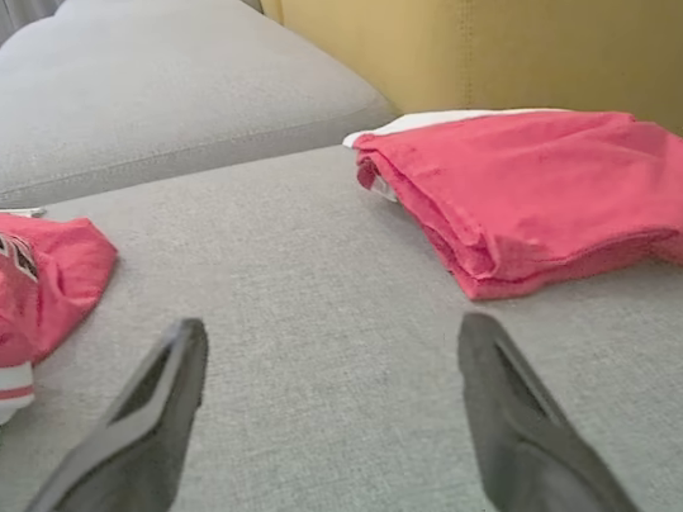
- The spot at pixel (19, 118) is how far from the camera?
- about 691 millimeters
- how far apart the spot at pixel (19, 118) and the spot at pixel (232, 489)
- about 627 millimeters
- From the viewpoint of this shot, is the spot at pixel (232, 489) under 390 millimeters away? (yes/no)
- yes
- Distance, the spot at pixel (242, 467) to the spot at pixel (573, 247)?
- about 168 millimeters
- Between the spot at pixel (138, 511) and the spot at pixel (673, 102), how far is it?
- about 738 millimeters
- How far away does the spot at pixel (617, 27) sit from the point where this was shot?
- about 621 millimeters
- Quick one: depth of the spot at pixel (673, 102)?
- about 679 millimeters
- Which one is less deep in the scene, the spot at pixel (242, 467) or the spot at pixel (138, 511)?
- the spot at pixel (138, 511)
